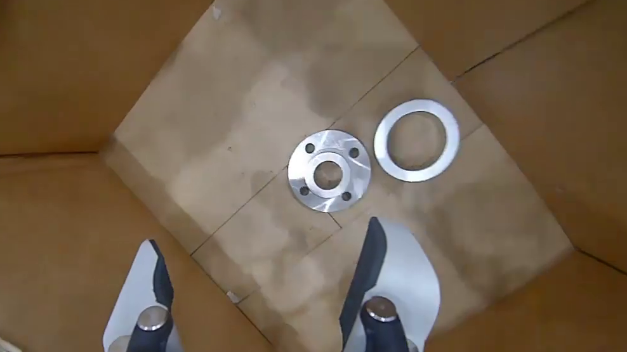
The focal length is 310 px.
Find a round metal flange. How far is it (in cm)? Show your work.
Position in the image: (336, 147)
Endpoints: (287, 171), (370, 171)
Apparent span = 370 − 287 = 83 px
Actual span ≈ 5.8 cm
Depth = focal length × actual span / apparent span = 310 × 5.8 / 83 = 21.7 cm
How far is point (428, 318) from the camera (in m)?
0.087
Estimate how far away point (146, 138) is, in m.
0.248
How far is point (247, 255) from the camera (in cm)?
25.5
